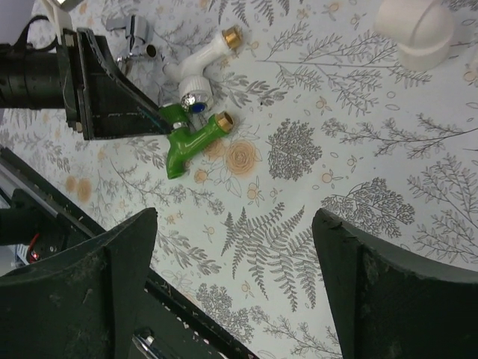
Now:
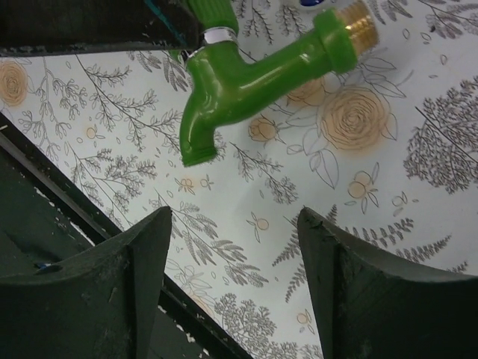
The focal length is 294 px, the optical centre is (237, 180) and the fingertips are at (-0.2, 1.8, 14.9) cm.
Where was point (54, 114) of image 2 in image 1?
[104, 200]
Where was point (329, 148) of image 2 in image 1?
[233, 175]
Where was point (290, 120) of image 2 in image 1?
[212, 166]
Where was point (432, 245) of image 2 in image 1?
[297, 214]
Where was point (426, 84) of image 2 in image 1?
[266, 129]
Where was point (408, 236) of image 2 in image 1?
[284, 213]
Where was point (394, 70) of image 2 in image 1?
[251, 127]
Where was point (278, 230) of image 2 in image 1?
[219, 231]
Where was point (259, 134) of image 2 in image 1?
[199, 179]
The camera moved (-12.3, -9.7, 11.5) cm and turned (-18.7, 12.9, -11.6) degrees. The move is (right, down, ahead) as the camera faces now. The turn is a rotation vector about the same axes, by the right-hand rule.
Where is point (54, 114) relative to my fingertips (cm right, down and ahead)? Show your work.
In image 1: (104, 200)
Lens distortion: small
Corrected for the turn = (104, 200) rotated by (18.7, -12.9, 11.6) degrees = (13, 57)
Shift in y = 57 - 114 = -57 px
Pixels from centre = 57 - 180 = -123 px
Depth = (focal length * move down - pixels from centre * move ahead) / shift = (294 * (-9.7) - (-123) * 11.5) / (-57) = (-2851.8 - (-1414.5)) / (-57) = -1437.3 / (-57) = 25.2 cm
Right of the camera ≈ -15.9 cm
Down from the camera ≈ -5.8 cm
Offset = (right, down, depth) - fingertips = (-15.9, -5.8, 25.2) - (-0.2, 1.8, 14.9) = (-15.7, -7.6, 10.3) cm
Between the fingers? no
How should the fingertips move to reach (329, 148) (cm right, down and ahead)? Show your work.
In image 1: (233, 175)
Lens distortion: small
Corrected for the turn = (233, 175) rotated by (18.7, -12.9, 11.6) degrees = (175, 66)
Shift in x = 175 - 329 = -154 px
Pixels from centre = 175 - 237 = -62 px
Depth = (focal length * move right - pixels from centre * move ahead) / shift = (294 * (-12.3) - (-62) * 11.5) / (-154) = (-3616.2 - (-713)) / (-154) = -2903.2 / (-154) = 18.9 cm
Right of the camera = (x - centre x) * depth / focal length = (329 - 237) * 18.9 / 294 = 5.9 cm
Down from the camera = (y - centre y) * depth / focal length = (148 - 180) * 18.9 / 294 = -2.1 cm
Offset = (right, down, depth) - fingertips = (5.9, -2.1, 18.9) - (-0.2, 1.8, 14.9) = (6.1, -3.9, 4.0) cm
Between the fingers? no
